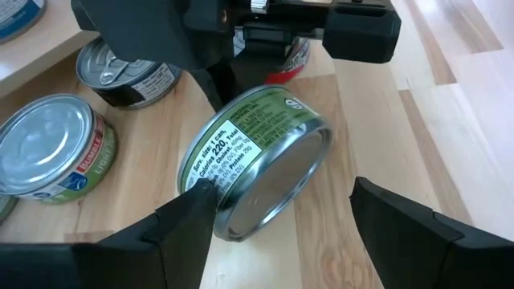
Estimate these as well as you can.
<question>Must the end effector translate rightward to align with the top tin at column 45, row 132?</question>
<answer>No.</answer>
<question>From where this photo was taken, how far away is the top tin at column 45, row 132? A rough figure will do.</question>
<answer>About 20 cm.</answer>
